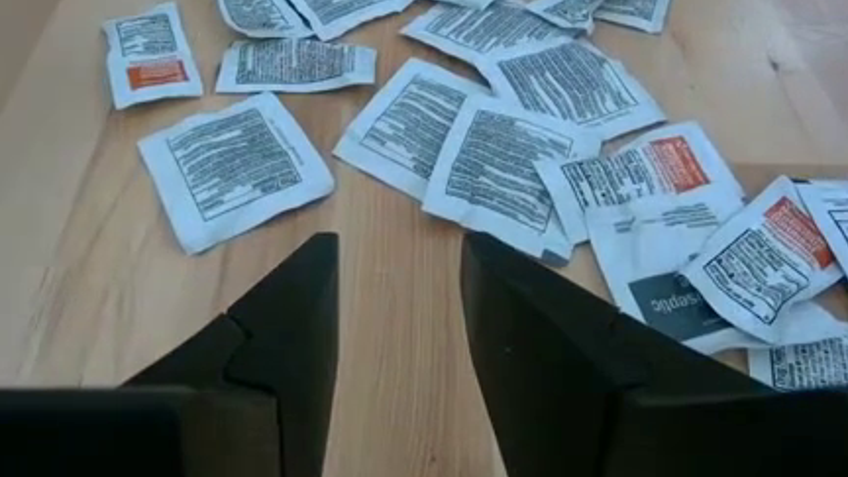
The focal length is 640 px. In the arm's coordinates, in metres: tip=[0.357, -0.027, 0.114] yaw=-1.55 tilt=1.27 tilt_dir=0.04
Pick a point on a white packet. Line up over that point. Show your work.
White packet: pixel (234, 165)
Going straight down, the gripper lands at: (404, 473)
Offset right in the picture ≈ -0.051 m
Offset up in the picture ≈ 0.093 m
Picture right, in the arm's axes = (cos(yaw), sin(yaw)) = (cos(-1.55), sin(-1.55)) = (0.021, -1.000)
Picture up, in the arm's axes = (-sin(yaw), cos(yaw)) = (1.000, 0.021)
Move = offset right × picture right + offset up × picture up = -0.051 × (0.021, -1.000) + 0.093 × (1.000, 0.021) = (0.092, 0.053) m
Goal = tip + move = (0.357, -0.027) + (0.092, 0.053) = (0.449, 0.026) m
Length of the move = √(0.092² + 0.053²) = 0.106 m
Lined up before moving (within 0.02 m)? 0.106 ≥ 0.02, so no
